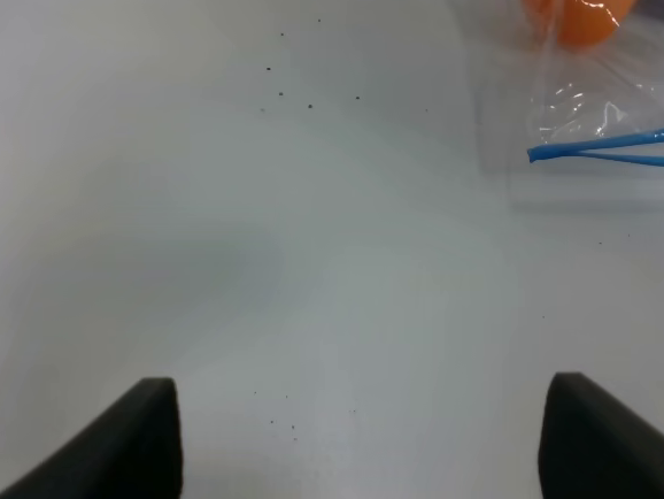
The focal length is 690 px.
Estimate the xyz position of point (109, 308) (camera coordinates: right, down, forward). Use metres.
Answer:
(-0.133, 0.035, 0.420)

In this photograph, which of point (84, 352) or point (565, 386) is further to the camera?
point (84, 352)

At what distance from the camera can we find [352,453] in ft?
1.234

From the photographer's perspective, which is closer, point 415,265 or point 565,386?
point 565,386

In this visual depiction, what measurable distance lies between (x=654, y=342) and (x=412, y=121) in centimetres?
21.0

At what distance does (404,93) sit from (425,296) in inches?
6.07

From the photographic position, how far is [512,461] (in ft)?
1.223

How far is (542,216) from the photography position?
0.458m

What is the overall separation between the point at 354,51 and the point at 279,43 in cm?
5.4

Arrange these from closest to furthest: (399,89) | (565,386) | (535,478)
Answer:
(565,386) → (535,478) → (399,89)

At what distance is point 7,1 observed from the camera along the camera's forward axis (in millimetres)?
520

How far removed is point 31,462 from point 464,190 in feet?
0.999

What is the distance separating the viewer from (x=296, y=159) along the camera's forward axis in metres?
0.469

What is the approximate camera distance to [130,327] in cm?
41.6

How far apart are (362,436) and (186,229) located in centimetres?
17.0

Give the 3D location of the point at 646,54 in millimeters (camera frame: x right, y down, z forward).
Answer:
(235, -145, 524)

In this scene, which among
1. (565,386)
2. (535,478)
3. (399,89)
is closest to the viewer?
(565,386)

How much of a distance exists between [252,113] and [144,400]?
391 millimetres

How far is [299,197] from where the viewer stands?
0.456 m

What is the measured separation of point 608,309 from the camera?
0.426 meters

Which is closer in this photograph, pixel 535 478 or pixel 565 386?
pixel 565 386

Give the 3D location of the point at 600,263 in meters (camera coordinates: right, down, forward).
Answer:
(0.170, 0.009, 0.443)

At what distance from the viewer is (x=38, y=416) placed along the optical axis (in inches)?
15.27
